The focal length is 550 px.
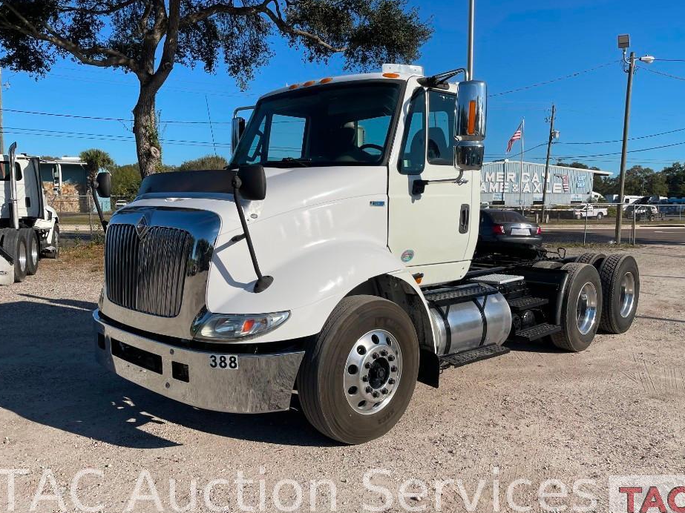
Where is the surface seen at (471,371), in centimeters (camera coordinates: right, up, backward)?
(132, -117, -564)

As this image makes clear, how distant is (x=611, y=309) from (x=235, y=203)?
216 inches

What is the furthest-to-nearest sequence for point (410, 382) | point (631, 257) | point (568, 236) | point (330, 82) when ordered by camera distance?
point (568, 236) > point (631, 257) > point (330, 82) > point (410, 382)

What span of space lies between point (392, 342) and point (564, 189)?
2664 inches

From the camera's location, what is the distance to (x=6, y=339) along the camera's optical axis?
6808mm

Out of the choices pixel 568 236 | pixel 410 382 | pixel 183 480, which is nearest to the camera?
pixel 183 480

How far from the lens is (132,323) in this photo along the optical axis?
387cm

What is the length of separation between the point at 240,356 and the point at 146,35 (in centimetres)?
1569

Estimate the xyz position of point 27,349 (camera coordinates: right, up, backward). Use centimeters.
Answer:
(-364, -108, -633)

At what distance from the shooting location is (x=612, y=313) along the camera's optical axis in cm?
699

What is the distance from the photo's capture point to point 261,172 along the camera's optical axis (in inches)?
130

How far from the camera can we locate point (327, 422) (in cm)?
360

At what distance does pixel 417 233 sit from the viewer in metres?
4.70

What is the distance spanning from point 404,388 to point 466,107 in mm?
2149

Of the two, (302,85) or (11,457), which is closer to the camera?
(11,457)

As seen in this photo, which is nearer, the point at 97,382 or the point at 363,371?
the point at 363,371

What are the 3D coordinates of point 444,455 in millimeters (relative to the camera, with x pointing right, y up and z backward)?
(694, -1350, -3741)

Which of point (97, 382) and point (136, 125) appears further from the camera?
point (136, 125)

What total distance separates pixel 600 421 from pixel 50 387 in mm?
4774

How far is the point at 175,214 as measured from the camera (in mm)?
3689

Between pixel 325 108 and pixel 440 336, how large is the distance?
2184 millimetres

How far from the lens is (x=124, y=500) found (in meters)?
3.17

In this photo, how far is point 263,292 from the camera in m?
3.42
